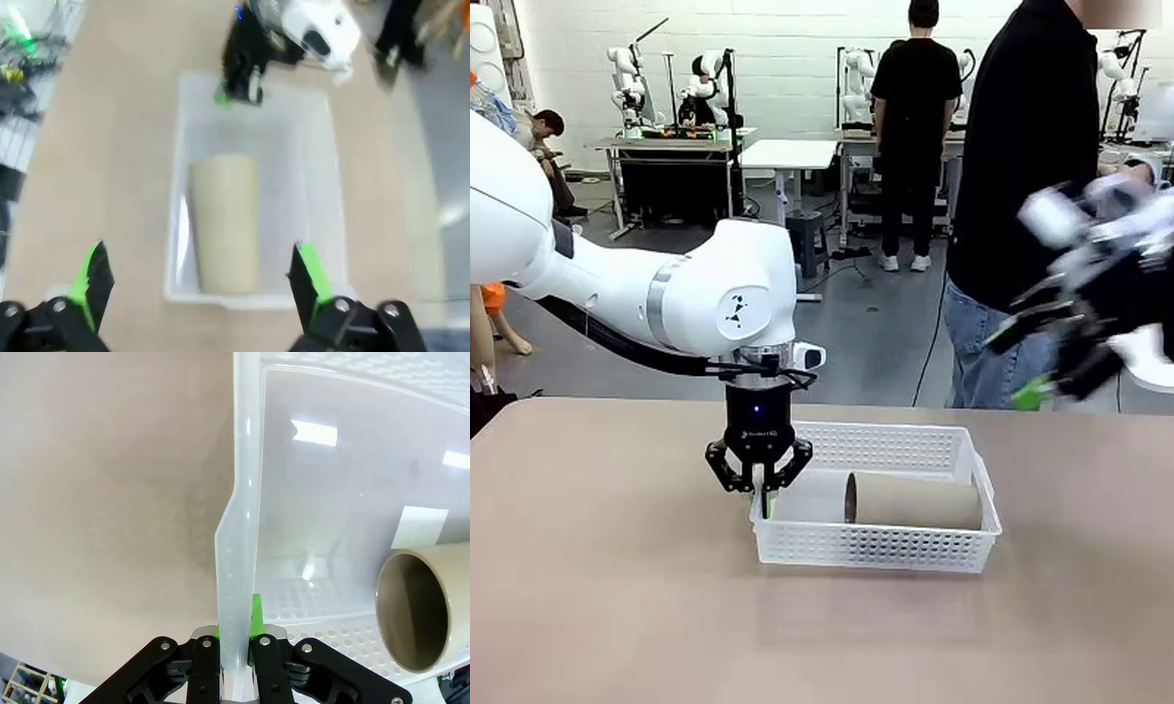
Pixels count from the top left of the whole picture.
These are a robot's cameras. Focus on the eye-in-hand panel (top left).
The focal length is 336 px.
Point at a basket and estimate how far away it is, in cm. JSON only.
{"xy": [179, 198], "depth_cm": 44.7}
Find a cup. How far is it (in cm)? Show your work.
Location: (224, 217)
Endpoints: (222, 154), (225, 294)
Apparent size = √((225 − 222)² + (294 − 154)²) = 140 px
Physical size ≈ 15.9 cm
Distance = focal length × physical size / apparent size = 336 × 15.9 / 140 = 38.2 cm
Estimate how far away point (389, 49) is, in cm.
173.8
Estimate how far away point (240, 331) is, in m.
0.378
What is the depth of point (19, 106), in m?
0.620
